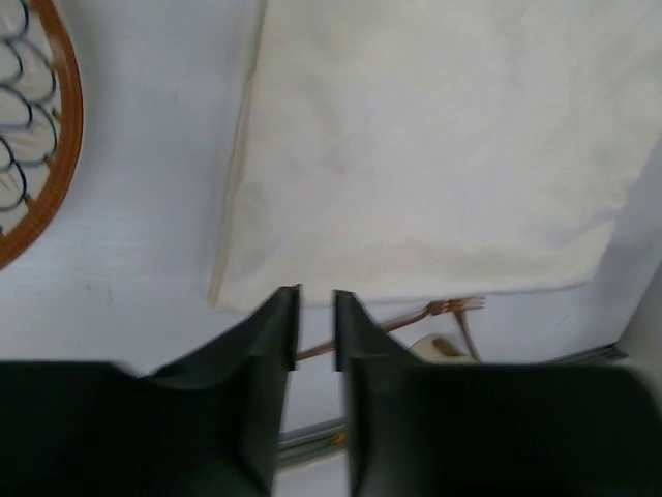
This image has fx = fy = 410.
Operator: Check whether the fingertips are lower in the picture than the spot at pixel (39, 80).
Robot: Yes.
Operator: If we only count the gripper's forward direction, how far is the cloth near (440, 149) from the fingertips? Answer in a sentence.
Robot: Ignoring sideways offset, the cloth near (440, 149) is ahead of the fingertips along the tool axis by 189 millimetres.
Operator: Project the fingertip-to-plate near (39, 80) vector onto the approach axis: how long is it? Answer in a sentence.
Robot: The approach-axis offset between the TCP and the plate is 91 millimetres.
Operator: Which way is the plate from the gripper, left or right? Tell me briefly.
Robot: The plate lies to the gripper's left.
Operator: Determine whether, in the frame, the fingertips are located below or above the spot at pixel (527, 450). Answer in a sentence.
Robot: In the frame, the fingertips are above the spot at pixel (527, 450).
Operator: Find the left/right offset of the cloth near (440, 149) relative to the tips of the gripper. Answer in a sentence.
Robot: Relative to the jaws, the side-to-side position of the cloth near (440, 149) is 92 millimetres right.
